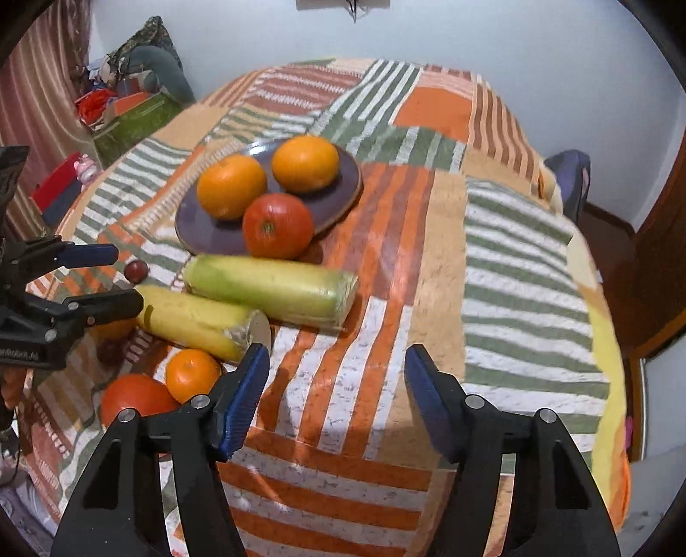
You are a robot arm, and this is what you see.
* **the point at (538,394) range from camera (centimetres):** 10.9
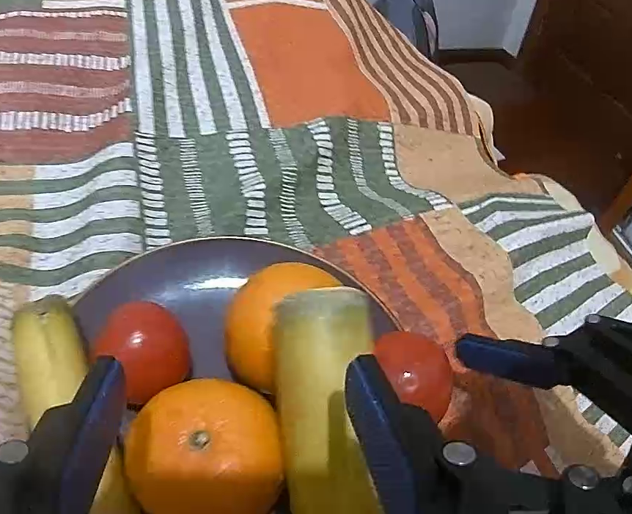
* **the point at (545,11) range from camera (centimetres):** 162.8
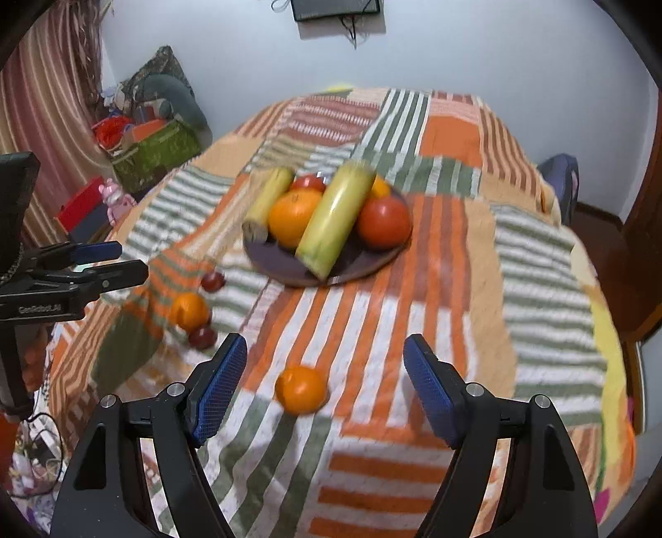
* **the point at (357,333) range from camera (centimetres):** 19.1
